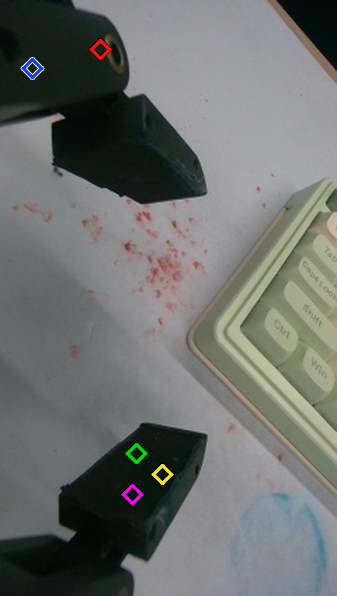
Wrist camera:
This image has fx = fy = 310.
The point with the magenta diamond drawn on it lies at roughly 8.0 cm from the camera.
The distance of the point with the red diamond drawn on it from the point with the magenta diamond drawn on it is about 10.3 cm.
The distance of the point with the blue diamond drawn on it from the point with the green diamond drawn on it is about 9.9 cm.
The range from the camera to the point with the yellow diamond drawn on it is 8.6 cm.
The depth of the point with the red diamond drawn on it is 6.1 cm.
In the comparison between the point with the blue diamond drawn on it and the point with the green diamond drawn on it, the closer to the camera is the point with the blue diamond drawn on it.
